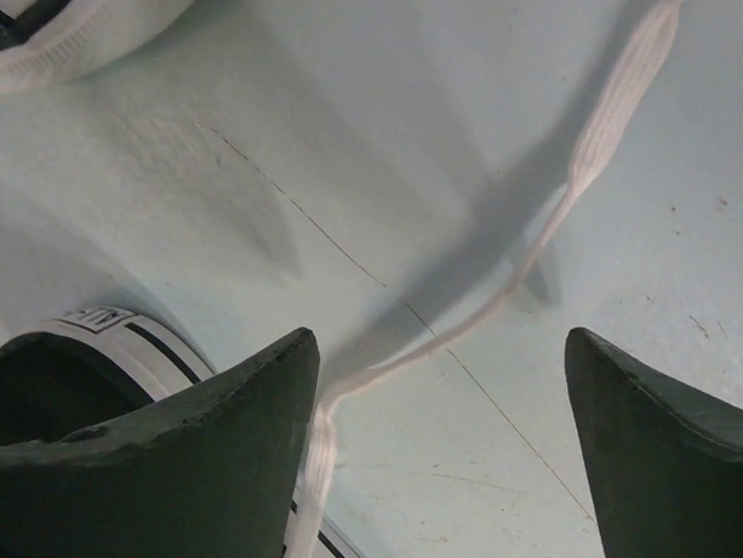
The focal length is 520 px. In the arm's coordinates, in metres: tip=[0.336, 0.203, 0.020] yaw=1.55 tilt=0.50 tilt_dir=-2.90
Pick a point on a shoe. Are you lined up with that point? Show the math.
Shoe: at (15, 39)
Going straight down, the gripper lands at: (446, 319)
Offset right in the image ≈ -0.093 m
Offset up in the image ≈ 0.080 m
Image right, in the arm's axes = (cos(yaw), sin(yaw)) = (cos(1.55), sin(1.55)) = (0.021, 1.000)
Image up, in the arm's axes = (-sin(yaw), cos(yaw)) = (-1.000, 0.021)
Move = offset right · image right + offset up · image up = -0.093 · (0.021, 1.000) + 0.080 · (-1.000, 0.021) = (-0.082, -0.091) m
Goal = tip + move = (0.336, 0.203) + (-0.082, -0.091) = (0.254, 0.112) m
Length of the move = √((-0.082)² + (-0.091)²) = 0.122 m
Lined up (within 0.02 m)? 0.122 ≥ 0.02, so no
